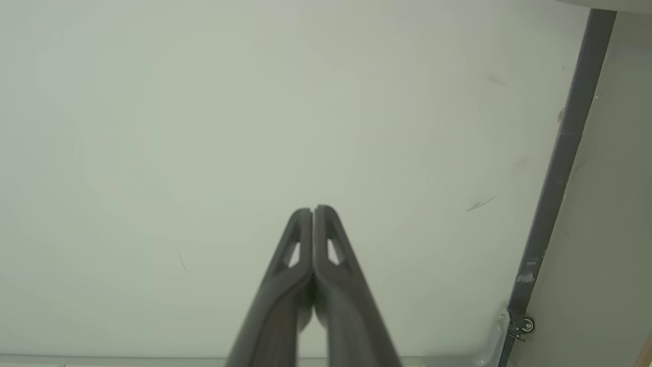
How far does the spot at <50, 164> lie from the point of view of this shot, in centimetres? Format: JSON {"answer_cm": 77.8}
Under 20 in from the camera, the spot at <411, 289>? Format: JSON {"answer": false}
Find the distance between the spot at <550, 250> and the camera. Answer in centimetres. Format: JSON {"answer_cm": 93.3}
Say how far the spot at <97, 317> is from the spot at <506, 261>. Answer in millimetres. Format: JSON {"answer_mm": 1116}
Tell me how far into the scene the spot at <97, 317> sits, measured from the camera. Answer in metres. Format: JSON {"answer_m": 0.963}
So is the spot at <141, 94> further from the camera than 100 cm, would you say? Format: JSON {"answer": false}
